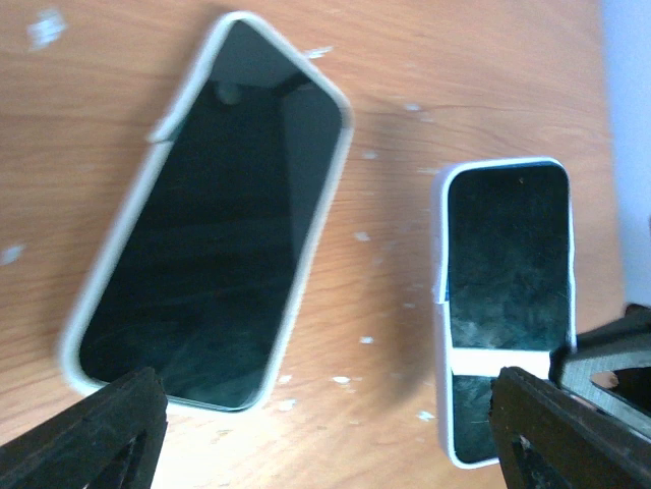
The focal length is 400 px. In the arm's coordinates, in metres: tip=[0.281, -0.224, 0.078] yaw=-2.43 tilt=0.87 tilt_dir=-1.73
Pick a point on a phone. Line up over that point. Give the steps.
Phone: at (502, 221)
Going straight down, the gripper lands at: (209, 354)
Error right in the picture ~ 0.124 m
Error up in the picture ~ 0.053 m
Picture right, in the arm's axes = (cos(yaw), sin(yaw)) = (cos(-2.43), sin(-2.43)) = (-0.757, -0.653)
Picture up, in the arm's axes = (-sin(yaw), cos(yaw)) = (0.653, -0.757)
Move = error right * picture right + error up * picture up = 0.124 * (-0.757, -0.653) + 0.053 * (0.653, -0.757) = (-0.059, -0.121) m
New position = tip + move = (0.281, -0.224) + (-0.059, -0.121) = (0.222, -0.345) m
Distance to move = sqrt((-0.059)**2 + (-0.121)**2) = 0.135 m
Already lined up (within 0.02 m)? 0.135 >= 0.02, so no
